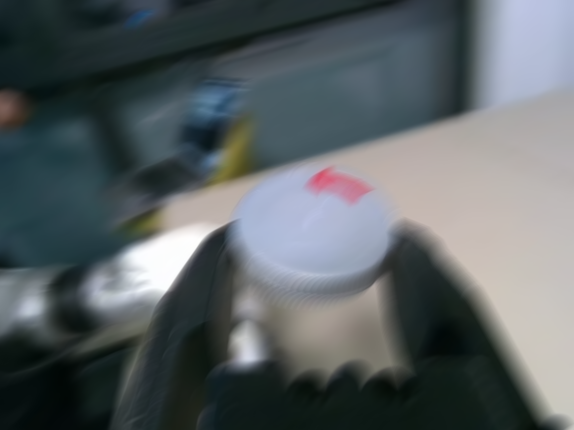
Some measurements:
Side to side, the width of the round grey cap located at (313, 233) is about 51 millimeters.
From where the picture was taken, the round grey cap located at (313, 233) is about 109 millimeters away.
